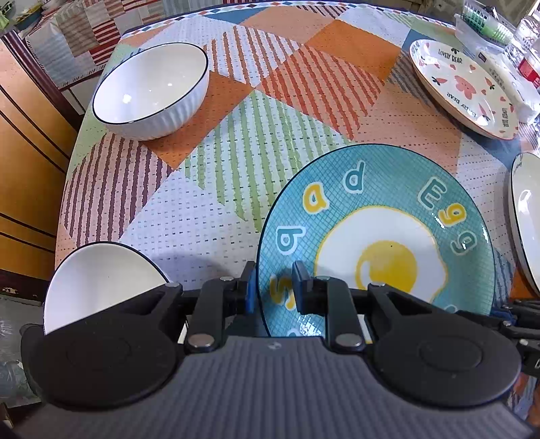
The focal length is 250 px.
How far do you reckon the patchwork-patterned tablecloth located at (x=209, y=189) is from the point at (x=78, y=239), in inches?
About 5.7 in
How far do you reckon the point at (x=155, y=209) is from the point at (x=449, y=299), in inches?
About 10.2 in
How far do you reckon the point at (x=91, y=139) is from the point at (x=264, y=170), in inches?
About 8.4 in
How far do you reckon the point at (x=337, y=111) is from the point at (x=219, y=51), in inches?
About 7.3 in
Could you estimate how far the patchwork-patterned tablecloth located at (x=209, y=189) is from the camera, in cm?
About 20.8 cm
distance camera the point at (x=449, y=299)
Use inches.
About 6.2 in
